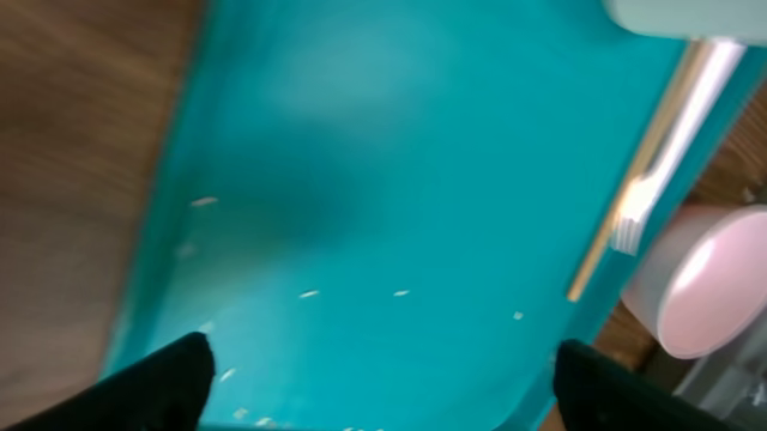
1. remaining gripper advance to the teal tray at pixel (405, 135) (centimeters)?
12.7 centimeters
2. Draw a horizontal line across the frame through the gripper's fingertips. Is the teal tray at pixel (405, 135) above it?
yes
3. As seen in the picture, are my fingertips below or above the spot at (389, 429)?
above
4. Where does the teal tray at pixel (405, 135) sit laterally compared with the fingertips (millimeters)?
11 millimeters right
